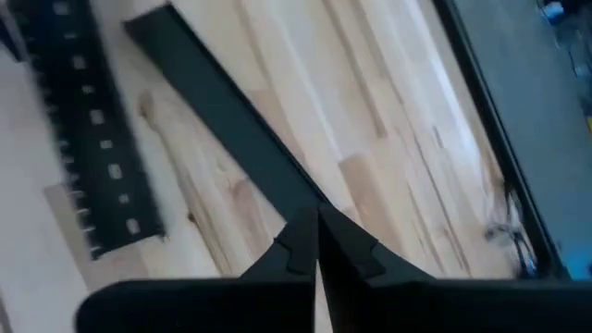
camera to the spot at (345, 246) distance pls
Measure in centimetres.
8cm.
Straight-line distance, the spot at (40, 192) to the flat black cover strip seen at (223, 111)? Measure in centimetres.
17cm.
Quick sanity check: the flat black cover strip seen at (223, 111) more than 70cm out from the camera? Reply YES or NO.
NO.
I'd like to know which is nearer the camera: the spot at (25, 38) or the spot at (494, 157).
The spot at (25, 38).
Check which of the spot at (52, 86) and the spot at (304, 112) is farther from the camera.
The spot at (304, 112).
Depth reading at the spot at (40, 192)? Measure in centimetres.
24cm.
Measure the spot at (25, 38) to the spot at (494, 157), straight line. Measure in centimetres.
58cm.
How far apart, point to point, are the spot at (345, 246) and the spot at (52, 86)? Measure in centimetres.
29cm.
